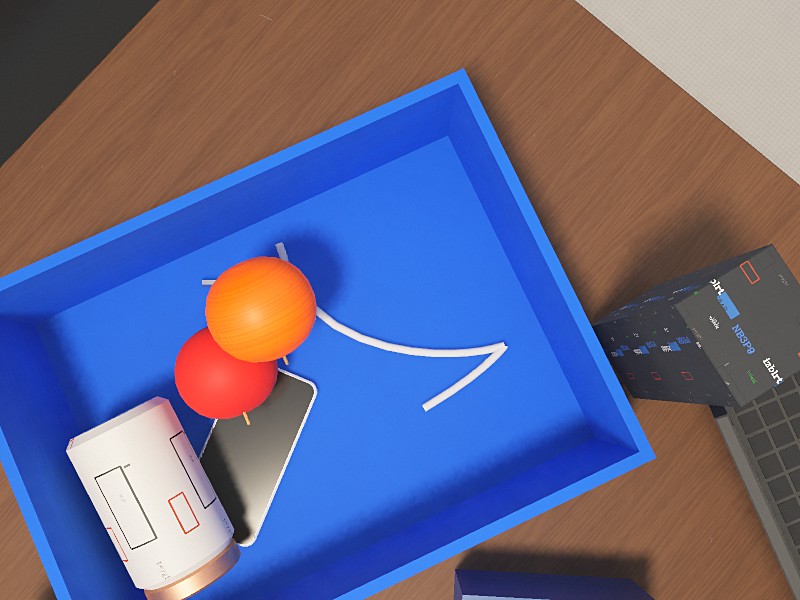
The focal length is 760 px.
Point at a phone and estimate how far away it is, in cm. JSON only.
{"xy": [256, 453], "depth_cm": 62.0}
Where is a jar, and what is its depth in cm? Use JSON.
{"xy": [156, 501], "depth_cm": 53.6}
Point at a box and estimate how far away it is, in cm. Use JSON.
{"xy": [709, 333], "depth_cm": 43.8}
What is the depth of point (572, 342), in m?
0.557
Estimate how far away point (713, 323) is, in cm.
43.8
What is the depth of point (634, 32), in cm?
135.9
